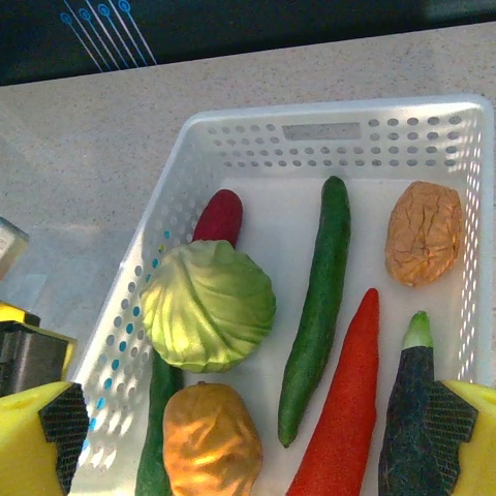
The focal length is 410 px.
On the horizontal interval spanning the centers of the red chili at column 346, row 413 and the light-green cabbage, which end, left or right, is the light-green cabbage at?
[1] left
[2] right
1
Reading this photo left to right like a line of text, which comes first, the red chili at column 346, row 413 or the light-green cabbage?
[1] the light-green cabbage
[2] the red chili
1
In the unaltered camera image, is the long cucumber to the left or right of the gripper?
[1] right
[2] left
1
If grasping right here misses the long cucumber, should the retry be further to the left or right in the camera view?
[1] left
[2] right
2
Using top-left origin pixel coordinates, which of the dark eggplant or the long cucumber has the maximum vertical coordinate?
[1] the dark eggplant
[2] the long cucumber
1
